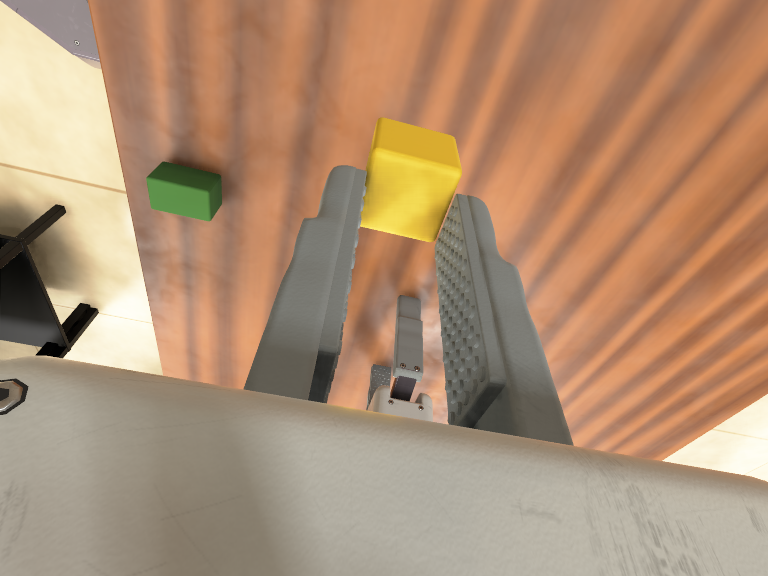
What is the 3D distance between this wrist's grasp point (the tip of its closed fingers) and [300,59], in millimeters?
176

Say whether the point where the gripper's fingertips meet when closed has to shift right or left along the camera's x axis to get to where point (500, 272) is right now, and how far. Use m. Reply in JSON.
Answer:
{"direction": "right", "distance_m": 0.021}

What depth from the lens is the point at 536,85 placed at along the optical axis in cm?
26.7

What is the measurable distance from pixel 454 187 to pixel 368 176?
0.026m

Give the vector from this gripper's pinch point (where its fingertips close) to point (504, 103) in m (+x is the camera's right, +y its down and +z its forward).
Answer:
(0.074, -0.090, 0.133)

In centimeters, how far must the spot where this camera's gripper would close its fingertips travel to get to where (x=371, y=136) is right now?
17.0

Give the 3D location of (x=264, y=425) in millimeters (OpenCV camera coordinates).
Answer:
(-13, 15, 45)

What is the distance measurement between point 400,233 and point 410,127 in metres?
0.035

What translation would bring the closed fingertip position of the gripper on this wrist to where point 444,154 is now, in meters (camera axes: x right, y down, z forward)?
(0.012, -0.008, -0.015)

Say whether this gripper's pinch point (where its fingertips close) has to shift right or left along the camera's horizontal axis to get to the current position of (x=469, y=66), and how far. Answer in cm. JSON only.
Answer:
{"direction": "right", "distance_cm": 4.8}

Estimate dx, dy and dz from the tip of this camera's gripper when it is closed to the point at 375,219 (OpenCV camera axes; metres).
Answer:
(-0.009, 0.011, -0.009)

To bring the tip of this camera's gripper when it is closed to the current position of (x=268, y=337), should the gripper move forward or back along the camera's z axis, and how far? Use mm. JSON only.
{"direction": "back", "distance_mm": 73}

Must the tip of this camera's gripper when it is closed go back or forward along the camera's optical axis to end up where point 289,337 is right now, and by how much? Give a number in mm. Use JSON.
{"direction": "back", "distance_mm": 73}

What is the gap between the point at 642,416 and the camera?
51.9cm

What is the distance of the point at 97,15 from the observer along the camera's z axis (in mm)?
252

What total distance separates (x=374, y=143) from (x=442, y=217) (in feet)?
0.103

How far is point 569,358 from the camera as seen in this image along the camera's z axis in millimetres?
449

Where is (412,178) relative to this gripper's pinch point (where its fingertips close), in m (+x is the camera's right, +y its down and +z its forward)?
(0.002, 0.001, -0.019)

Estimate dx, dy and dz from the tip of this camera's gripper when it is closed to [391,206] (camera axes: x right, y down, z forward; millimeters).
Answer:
(-4, 8, -12)

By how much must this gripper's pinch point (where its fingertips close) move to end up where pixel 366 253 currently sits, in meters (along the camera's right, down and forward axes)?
(-0.022, 0.003, 0.223)
